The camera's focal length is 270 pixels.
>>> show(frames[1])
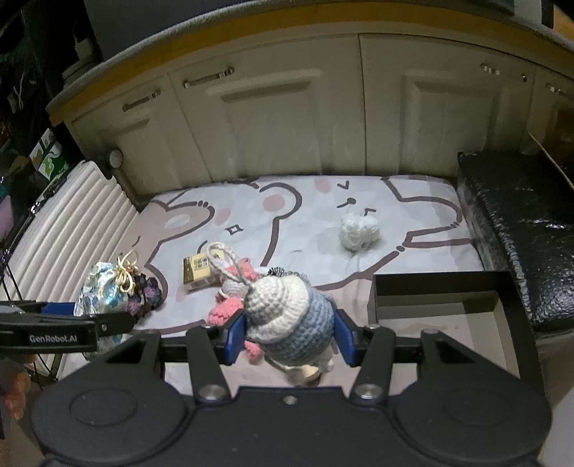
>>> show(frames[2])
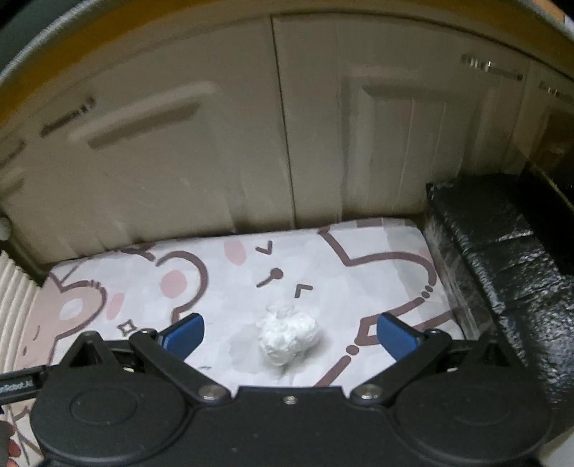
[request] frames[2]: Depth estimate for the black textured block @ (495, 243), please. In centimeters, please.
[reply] 22.8 centimetres
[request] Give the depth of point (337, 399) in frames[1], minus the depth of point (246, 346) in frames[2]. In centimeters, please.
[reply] -22.7 centimetres
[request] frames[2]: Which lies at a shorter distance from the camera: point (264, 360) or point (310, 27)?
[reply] Point (310, 27)
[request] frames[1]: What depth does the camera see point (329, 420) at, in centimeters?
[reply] 4.7 centimetres
